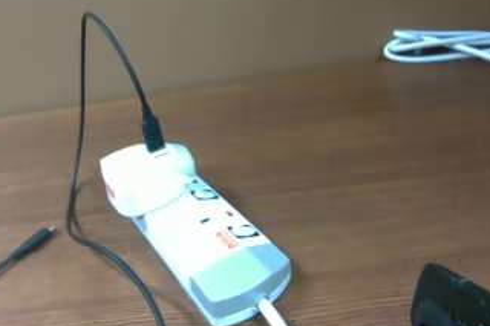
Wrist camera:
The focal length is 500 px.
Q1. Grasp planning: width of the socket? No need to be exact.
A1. 6 centimetres

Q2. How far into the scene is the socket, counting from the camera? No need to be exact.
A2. 35 centimetres

